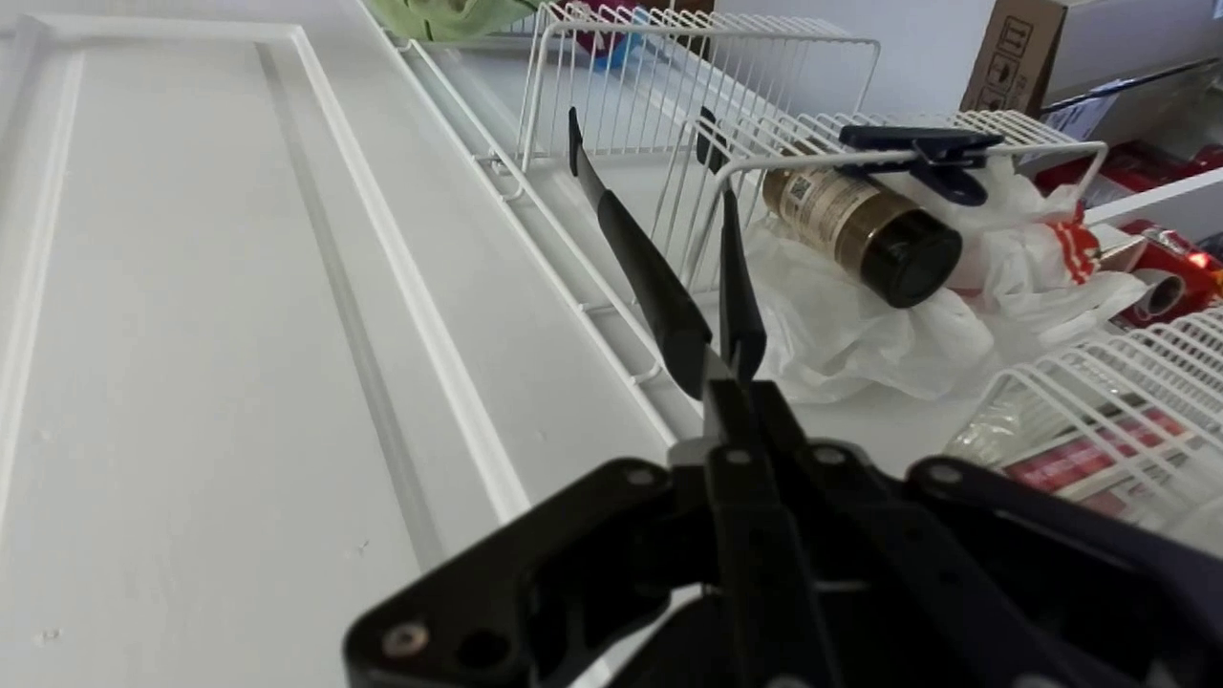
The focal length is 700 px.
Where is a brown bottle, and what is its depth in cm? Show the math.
Location: (841, 220)
Opposite edges: (834, 260), (884, 186)
Size in the image = √((884 - 834)² + (260 - 186)²) = 89 px
Physical size ≈ 4.2 cm
Depth = focal length · physical size / size in the image = 700 · 4.2 / 89 = 33.0 cm
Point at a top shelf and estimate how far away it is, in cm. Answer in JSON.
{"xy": [1041, 376], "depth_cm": 22.0}
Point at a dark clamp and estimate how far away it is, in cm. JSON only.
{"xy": [922, 147], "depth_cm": 33.1}
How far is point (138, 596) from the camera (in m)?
0.238
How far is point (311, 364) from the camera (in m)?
0.339
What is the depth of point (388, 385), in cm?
33.7
